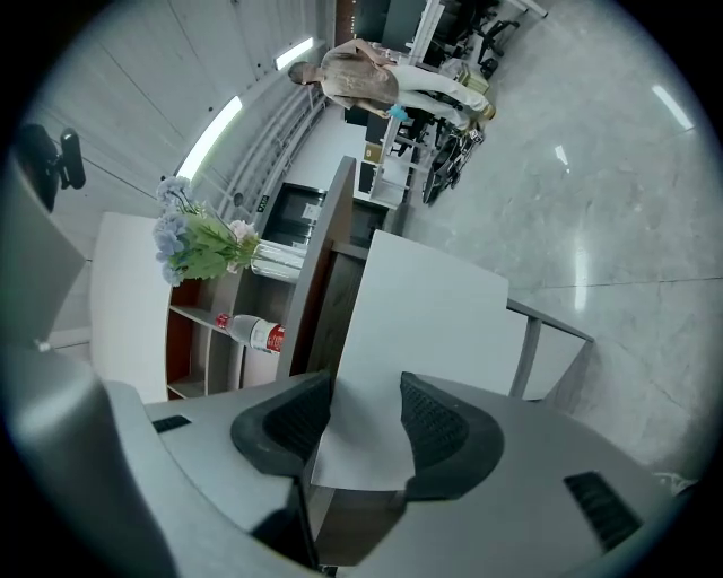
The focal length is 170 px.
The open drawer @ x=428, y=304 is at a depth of 10.3 centimeters.
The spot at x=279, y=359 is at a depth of 12.0 centimeters.
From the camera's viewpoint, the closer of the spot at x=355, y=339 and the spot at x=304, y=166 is the spot at x=355, y=339.
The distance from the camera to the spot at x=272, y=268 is 27.1 centimeters.
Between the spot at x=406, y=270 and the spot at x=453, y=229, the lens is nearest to the spot at x=406, y=270.
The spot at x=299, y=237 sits 318.5 centimeters from the camera.
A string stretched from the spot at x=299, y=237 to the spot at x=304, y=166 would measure 166.0 centimeters.
